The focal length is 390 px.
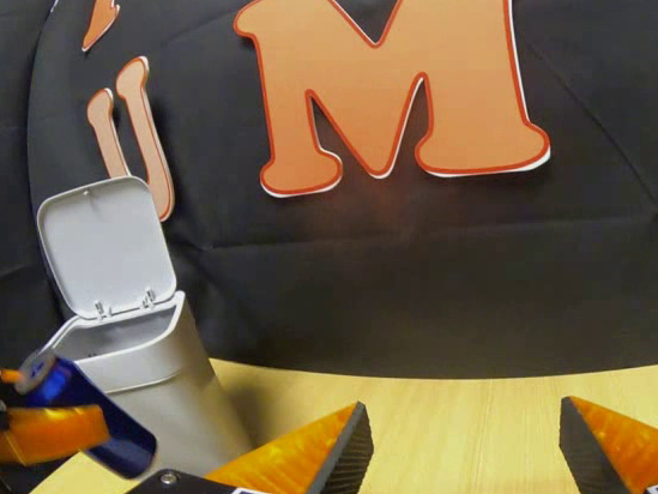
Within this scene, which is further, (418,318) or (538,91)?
(418,318)

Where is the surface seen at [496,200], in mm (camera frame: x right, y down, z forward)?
(225, -72, 481)

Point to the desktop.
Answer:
(459, 447)

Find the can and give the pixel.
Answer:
[125, 446]

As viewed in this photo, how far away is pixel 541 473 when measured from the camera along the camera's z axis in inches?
14.38

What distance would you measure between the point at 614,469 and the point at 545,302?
0.506 metres

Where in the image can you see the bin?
[142,366]

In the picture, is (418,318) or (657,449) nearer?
(657,449)

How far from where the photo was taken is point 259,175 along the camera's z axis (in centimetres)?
62.1

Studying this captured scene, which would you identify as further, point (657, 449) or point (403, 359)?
point (403, 359)

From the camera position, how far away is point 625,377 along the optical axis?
484 millimetres

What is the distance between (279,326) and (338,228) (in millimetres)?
275

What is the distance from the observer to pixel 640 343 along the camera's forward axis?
18.43 inches

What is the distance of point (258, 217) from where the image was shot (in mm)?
653

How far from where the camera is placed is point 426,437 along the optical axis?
0.502 metres

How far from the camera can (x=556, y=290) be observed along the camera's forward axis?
0.496 m

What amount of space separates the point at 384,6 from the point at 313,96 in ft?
0.584

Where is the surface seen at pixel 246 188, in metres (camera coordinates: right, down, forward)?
(-0.145, -0.109, 0.643)

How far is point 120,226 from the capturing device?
1.858 feet

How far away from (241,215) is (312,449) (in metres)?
0.585
